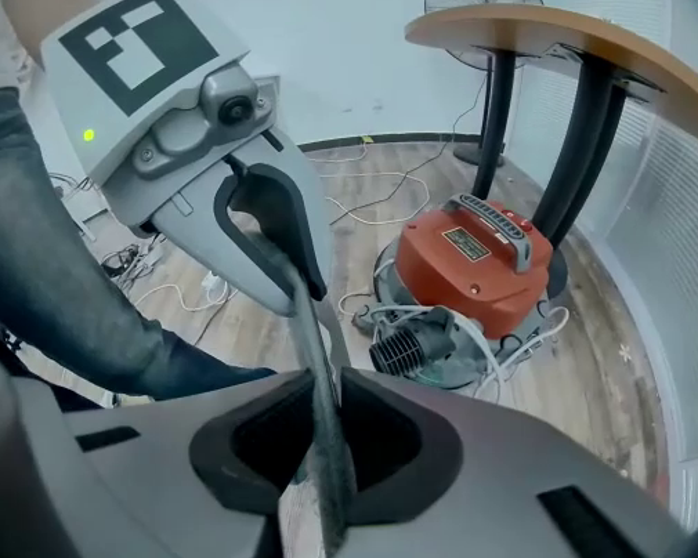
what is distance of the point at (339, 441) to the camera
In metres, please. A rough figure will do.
0.09 m or so.
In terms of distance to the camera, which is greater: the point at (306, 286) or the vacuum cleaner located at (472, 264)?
The vacuum cleaner located at (472, 264), it's more distant.
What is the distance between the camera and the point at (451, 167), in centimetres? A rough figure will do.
The point at (451, 167) sits about 127 cm away.
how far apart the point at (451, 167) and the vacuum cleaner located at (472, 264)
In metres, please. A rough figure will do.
1.40 m or so.
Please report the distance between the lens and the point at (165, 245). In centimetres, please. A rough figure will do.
Depth: 102 cm.
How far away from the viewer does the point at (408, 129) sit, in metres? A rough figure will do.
Its depth is about 1.55 m.
